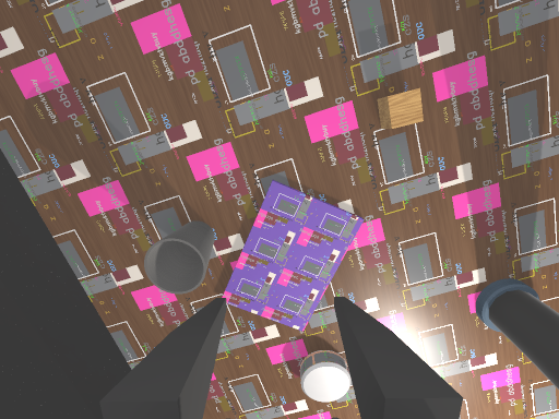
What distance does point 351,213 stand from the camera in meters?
0.427

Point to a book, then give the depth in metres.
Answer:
(290,255), 0.437 metres

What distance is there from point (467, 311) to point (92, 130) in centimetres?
64.6

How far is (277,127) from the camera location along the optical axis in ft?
1.289

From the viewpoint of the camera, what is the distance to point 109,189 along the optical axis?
41.9cm

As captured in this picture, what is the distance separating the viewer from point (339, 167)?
0.408 m

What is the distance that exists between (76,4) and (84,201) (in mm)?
256

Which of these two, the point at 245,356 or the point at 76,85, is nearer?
the point at 76,85

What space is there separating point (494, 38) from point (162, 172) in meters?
0.475

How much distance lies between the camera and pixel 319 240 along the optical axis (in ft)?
1.410

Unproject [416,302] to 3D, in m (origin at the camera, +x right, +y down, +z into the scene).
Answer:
(0.228, 0.155, 0.472)

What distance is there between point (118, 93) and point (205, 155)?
13.9 cm

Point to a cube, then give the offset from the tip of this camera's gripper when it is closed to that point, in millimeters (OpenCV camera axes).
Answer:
(401,109), offset (149, -182, 166)

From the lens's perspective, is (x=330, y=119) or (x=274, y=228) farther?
(x=274, y=228)

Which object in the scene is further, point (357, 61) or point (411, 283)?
point (411, 283)

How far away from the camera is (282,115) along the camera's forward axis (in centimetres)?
38.8

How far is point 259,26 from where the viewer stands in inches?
14.10

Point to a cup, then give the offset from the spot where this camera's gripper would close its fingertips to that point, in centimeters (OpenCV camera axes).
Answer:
(180, 259), offset (-14.4, 1.3, 23.1)

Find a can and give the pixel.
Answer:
(324, 375)

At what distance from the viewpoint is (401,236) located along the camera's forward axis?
1.437ft

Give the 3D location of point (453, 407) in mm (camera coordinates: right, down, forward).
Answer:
(58, 67, 95)
